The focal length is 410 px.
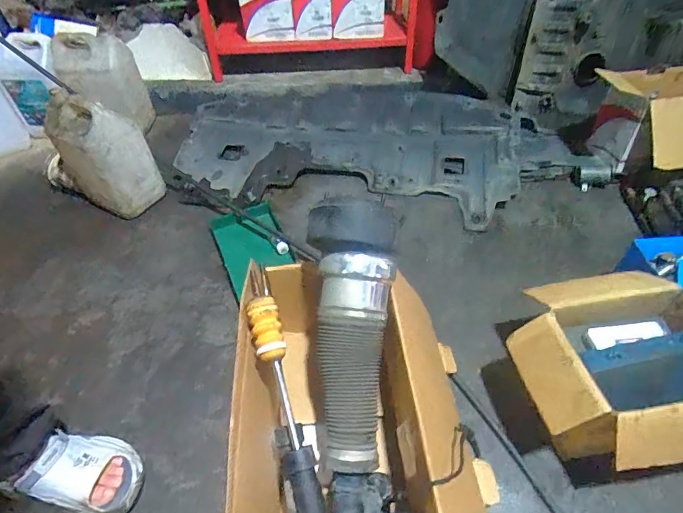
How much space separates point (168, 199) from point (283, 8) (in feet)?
2.551

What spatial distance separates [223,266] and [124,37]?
1.091 metres

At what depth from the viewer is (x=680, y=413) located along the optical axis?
2.065ft

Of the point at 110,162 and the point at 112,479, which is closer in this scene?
the point at 112,479

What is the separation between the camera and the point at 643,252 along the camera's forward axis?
0.981m

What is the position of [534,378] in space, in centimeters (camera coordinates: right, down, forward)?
(33.7, 21.3, 72.0)

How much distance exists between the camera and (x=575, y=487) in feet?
2.463

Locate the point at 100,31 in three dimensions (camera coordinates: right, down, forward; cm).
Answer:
(-85.3, -79.5, 145.3)

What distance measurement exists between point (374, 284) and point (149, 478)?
575 millimetres

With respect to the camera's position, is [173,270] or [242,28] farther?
[242,28]

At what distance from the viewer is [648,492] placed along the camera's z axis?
2.462 ft

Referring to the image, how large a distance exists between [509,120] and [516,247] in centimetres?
57.7

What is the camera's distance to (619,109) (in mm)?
1408

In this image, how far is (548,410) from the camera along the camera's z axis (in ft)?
2.265

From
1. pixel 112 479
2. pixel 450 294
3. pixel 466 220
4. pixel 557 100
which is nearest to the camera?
pixel 112 479

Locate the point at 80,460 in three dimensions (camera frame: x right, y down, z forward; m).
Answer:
(-0.468, 0.366, 0.738)

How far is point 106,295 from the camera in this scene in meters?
1.059

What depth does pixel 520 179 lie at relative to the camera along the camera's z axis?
1342 millimetres

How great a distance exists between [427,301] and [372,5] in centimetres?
111.4

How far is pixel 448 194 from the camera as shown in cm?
132.6

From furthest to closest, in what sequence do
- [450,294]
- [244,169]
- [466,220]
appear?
[244,169], [466,220], [450,294]

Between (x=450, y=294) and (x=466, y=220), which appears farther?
(x=466, y=220)

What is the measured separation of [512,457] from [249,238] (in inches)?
33.50
